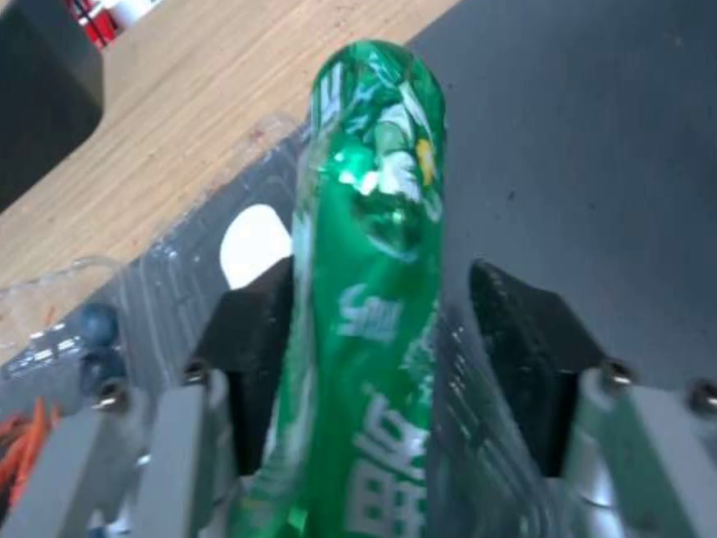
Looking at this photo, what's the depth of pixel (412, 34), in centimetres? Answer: 23.6
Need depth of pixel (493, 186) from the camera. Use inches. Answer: 6.8
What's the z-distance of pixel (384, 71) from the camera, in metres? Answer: 0.116
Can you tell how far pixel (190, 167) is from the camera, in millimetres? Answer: 263
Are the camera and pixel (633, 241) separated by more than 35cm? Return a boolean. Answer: False
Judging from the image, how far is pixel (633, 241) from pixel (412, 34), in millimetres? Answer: 149
